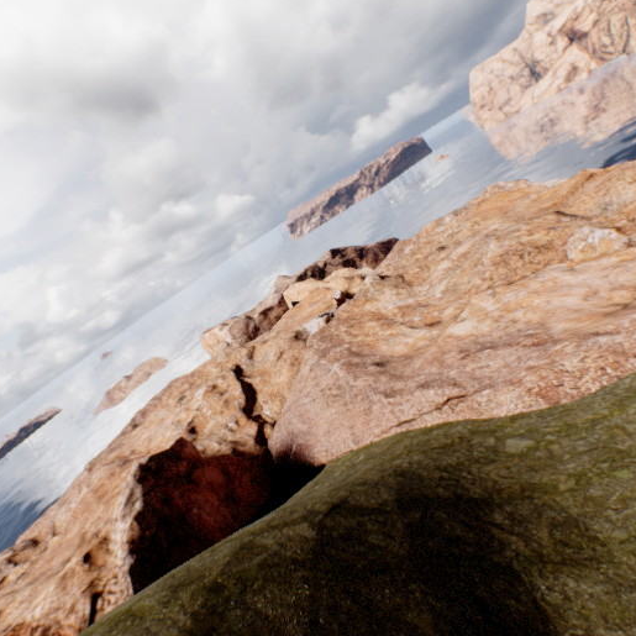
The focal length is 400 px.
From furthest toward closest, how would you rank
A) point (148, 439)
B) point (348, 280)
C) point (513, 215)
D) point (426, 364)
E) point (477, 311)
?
point (348, 280)
point (148, 439)
point (513, 215)
point (477, 311)
point (426, 364)

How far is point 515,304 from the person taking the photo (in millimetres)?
28486

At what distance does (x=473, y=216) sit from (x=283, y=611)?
4885 centimetres

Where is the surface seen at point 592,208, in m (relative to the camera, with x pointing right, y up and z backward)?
(23.48, 9.55, -35.52)

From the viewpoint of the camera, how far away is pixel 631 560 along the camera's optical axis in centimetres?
1008

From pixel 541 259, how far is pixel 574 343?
1390 centimetres

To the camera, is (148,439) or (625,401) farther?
(148,439)

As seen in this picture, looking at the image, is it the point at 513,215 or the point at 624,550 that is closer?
the point at 624,550

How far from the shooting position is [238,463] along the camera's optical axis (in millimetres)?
30723

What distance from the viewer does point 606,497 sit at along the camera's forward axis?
1242 cm

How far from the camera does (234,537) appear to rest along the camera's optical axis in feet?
44.6

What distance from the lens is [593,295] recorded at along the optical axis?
25141mm

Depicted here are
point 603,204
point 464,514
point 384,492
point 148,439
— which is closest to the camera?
point 464,514

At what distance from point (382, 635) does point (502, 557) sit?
4.22 meters

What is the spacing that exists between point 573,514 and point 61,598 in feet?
63.6

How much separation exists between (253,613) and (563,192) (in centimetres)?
4834

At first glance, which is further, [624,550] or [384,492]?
[384,492]

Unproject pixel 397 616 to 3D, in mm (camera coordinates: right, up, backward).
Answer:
(1593, -6179, -8632)

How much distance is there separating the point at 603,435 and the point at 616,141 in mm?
90151

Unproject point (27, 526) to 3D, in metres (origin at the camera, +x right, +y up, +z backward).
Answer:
(-57.44, -41.13, -75.89)

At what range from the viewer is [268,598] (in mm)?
9019

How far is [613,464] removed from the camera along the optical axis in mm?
13717

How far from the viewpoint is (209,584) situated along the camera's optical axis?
9518mm
